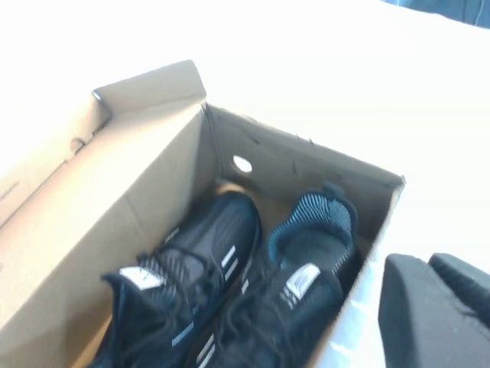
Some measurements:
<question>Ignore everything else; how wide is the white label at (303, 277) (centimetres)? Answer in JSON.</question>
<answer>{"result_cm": 1.8}</answer>
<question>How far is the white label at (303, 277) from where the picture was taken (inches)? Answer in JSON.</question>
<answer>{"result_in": 15.3}</answer>
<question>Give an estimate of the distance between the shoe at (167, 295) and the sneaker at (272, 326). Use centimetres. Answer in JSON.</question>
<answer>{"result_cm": 9.1}</answer>
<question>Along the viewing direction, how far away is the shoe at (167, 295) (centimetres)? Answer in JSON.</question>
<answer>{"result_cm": 38.8}</answer>
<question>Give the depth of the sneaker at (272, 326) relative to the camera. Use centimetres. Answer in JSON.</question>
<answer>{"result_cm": 36.8}</answer>
